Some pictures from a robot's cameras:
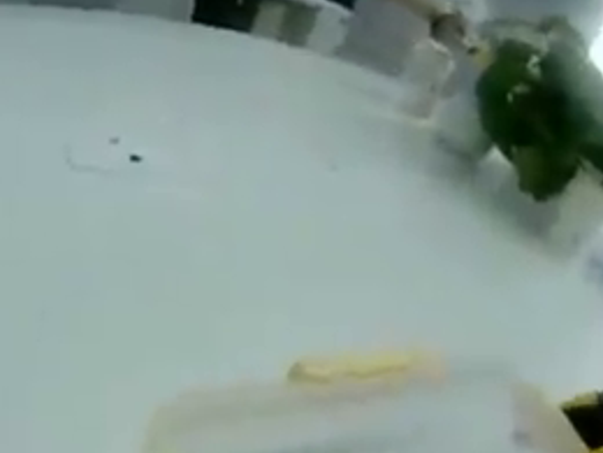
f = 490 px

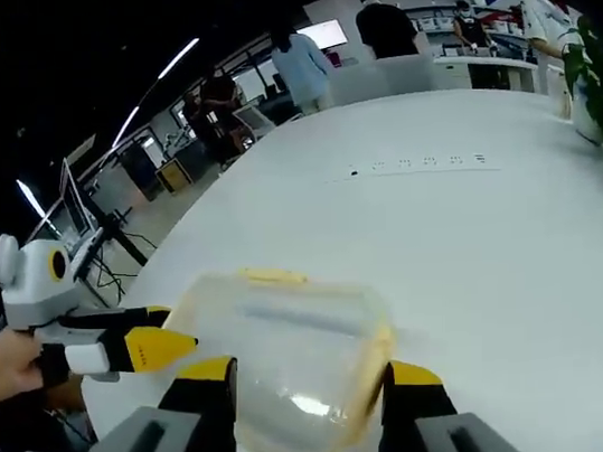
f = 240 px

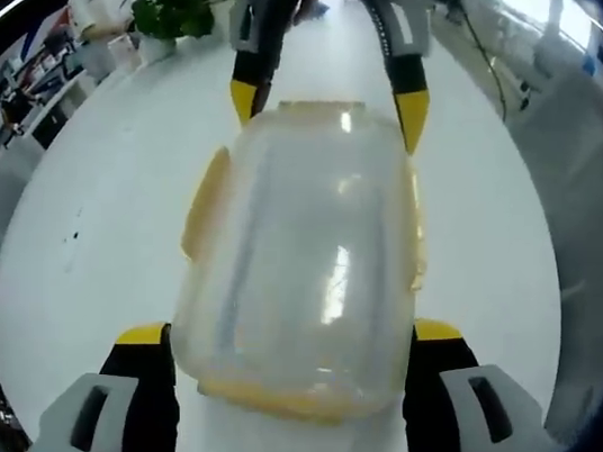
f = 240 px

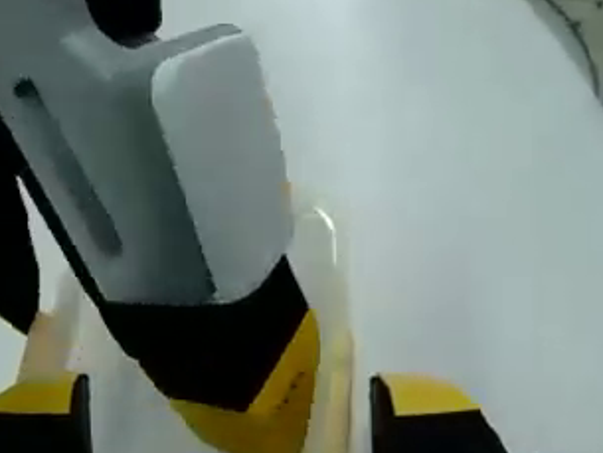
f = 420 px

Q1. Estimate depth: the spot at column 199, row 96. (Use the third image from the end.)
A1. 279.7 centimeters

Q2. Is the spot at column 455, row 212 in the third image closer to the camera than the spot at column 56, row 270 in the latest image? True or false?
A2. true

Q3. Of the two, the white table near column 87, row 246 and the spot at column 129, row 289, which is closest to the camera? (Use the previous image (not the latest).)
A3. the spot at column 129, row 289

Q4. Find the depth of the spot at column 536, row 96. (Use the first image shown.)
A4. 60.0 centimeters

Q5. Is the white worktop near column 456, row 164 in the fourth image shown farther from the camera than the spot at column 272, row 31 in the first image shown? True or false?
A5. false

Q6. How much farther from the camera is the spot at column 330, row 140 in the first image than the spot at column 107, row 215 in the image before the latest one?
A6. 36.5 centimeters

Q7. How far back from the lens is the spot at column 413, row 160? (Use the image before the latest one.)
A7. 20.8 centimeters

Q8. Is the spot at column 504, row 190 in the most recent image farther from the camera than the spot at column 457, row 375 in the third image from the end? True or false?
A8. true

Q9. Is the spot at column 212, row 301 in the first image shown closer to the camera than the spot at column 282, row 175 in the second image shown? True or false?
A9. true

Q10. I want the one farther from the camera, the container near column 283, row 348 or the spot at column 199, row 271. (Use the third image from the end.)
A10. the spot at column 199, row 271

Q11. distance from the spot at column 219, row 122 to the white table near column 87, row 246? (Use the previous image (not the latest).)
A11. 23.6 centimeters

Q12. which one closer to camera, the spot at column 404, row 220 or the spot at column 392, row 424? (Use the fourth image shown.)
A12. the spot at column 392, row 424

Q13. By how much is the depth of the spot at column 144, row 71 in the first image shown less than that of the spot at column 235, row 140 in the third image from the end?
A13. 279.0 centimeters

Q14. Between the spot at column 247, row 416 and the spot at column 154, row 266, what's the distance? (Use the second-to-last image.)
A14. 15.2 centimeters

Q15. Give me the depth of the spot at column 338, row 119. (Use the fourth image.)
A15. 27.0 centimeters

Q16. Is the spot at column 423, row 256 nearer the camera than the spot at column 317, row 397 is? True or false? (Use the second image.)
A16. false

